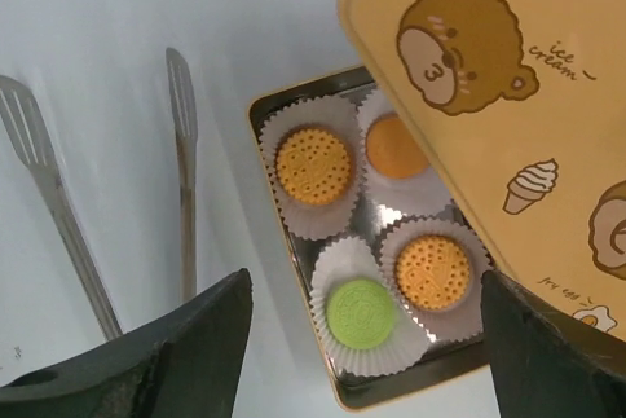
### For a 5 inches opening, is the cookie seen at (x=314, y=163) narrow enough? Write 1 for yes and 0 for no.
1

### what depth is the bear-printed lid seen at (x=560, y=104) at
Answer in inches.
About 6.0 inches

